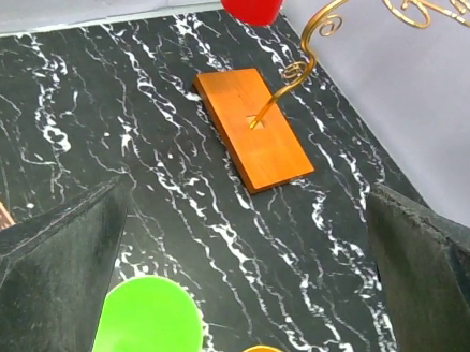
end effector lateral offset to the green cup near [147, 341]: left 7.7cm
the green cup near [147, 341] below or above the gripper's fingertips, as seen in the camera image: below
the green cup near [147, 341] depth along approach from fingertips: 0.7cm
